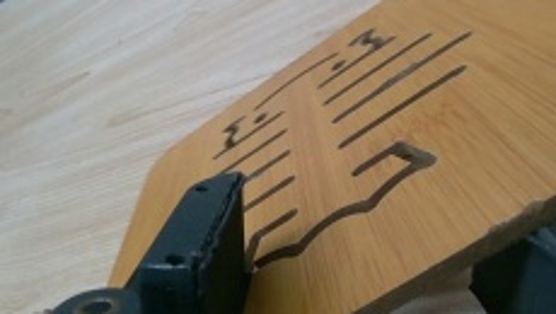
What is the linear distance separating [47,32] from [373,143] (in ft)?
1.178

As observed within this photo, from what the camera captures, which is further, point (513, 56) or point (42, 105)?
point (42, 105)

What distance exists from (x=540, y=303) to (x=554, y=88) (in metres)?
0.034

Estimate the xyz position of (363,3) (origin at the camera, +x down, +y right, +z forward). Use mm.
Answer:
(-61, 35, 210)

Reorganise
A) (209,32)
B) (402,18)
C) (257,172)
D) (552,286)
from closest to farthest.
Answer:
(552,286) → (257,172) → (402,18) → (209,32)

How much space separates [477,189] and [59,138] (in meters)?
0.258

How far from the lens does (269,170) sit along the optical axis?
13.0cm

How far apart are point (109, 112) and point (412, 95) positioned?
0.660 ft

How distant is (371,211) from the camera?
8.6 centimetres

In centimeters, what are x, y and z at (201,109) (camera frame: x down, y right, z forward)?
(-2.0, -3.2, 22.9)

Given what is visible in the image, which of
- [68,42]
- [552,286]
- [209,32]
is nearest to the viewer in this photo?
[552,286]

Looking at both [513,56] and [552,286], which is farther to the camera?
[513,56]

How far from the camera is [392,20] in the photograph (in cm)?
16.2

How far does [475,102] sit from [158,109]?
18.3 cm

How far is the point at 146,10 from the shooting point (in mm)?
322

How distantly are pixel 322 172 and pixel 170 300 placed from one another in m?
0.045

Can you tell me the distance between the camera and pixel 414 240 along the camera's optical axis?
76 millimetres

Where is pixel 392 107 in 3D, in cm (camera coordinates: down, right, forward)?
(-1.0, 2.4, 10.9)

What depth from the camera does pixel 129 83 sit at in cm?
28.1

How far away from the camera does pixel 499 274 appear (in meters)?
0.082

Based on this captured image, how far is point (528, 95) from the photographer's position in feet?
0.272

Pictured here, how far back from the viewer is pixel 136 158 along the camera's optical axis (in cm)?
23.6

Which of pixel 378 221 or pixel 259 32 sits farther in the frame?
pixel 259 32
